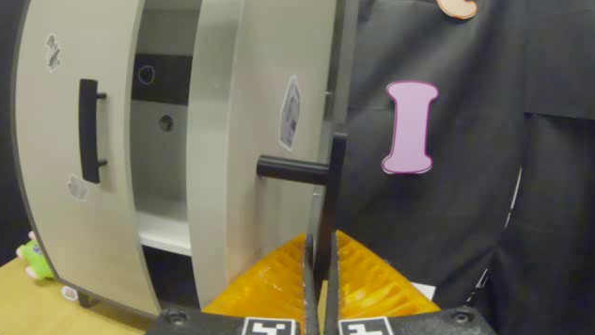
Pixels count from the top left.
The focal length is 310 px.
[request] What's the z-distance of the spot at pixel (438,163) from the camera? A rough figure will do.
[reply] ~91cm
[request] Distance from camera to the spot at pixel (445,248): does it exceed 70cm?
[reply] yes
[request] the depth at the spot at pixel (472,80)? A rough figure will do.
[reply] ~83cm
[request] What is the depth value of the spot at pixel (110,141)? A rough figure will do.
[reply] ~35cm
